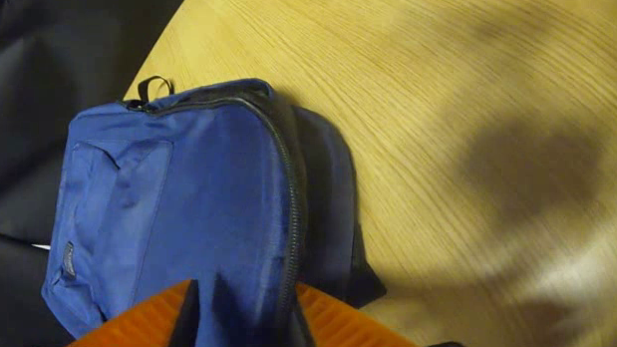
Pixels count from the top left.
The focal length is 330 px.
point column 168, row 342 vs point column 463, row 217 farther - Point column 463, row 217
closer to camera (point column 391, row 264 vs point column 111, row 126) - Point column 391, row 264
camera-to-point column 362, row 248 distance - 23.1cm
